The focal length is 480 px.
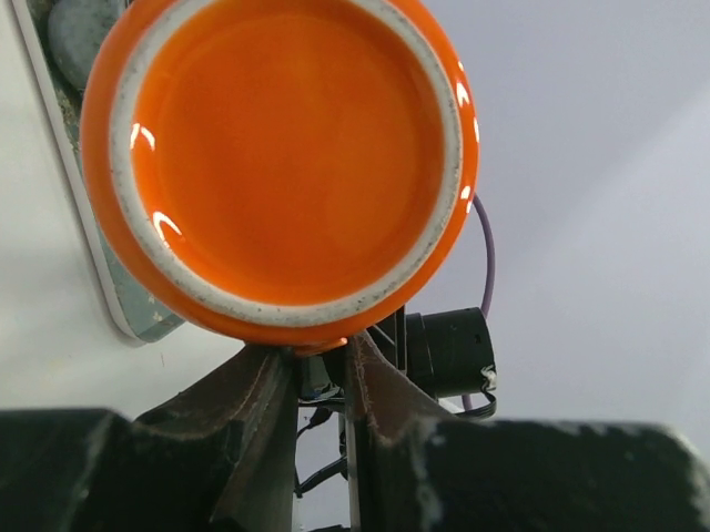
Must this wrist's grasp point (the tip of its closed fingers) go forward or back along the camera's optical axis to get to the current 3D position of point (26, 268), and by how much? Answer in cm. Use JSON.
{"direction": "forward", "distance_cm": 19.3}

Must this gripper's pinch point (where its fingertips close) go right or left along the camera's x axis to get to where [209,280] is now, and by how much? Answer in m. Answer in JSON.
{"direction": "left", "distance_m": 0.021}

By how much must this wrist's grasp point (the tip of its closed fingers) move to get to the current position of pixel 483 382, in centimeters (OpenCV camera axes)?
(9.2, 5.7, 16.1)

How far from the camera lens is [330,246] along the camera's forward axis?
0.367ft

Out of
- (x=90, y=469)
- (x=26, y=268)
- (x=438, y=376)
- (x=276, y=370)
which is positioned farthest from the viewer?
(x=26, y=268)

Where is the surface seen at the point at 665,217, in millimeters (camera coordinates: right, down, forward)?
(510, -79, 807)

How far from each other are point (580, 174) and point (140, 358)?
2.349 feet

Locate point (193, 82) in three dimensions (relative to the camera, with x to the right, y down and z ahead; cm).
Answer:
(-3.6, -4.1, 10.7)

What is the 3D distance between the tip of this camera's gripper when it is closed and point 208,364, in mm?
502

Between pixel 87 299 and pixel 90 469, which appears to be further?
pixel 87 299

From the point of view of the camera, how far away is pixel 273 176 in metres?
0.111

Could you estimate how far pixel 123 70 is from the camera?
0.319ft

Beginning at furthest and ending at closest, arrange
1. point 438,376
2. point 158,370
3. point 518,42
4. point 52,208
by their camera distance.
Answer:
point 518,42 > point 158,370 > point 52,208 > point 438,376

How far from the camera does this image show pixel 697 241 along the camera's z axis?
0.809 meters

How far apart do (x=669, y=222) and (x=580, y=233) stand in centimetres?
14.6

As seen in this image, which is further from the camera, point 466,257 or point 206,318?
point 466,257

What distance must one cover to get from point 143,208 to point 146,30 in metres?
0.037

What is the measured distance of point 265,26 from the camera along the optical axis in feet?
0.355

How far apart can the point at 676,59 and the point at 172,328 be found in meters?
0.867

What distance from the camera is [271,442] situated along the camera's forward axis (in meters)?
0.080

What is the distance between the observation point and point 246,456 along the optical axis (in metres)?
0.062

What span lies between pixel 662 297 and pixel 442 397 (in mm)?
676

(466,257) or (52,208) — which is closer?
(52,208)

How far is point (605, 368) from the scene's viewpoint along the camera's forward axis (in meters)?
0.823

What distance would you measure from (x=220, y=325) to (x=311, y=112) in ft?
0.173

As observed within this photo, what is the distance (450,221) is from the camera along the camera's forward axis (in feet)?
0.361

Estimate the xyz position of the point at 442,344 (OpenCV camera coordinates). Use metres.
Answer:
(0.054, 0.049, 0.305)
